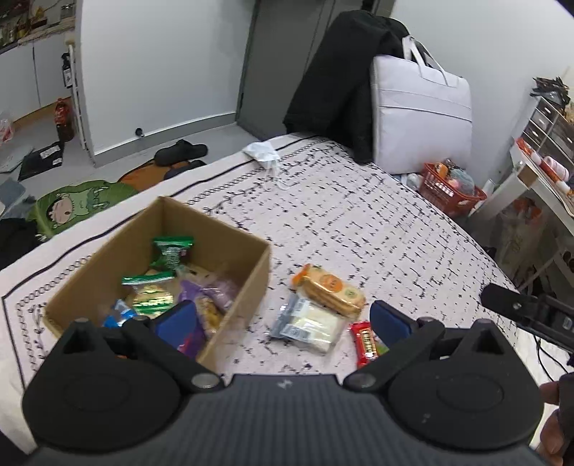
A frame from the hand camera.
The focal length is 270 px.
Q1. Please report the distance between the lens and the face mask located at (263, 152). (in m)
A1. 0.488 m.

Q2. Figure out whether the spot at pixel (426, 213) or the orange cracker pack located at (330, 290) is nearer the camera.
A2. The orange cracker pack located at (330, 290).

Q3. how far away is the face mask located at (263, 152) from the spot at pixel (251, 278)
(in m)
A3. 0.316 m.

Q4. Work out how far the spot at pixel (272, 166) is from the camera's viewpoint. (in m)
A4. 0.512 m.

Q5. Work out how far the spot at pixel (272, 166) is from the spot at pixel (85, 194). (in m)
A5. 0.991 m.

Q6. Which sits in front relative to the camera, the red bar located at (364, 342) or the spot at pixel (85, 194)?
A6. The red bar located at (364, 342).

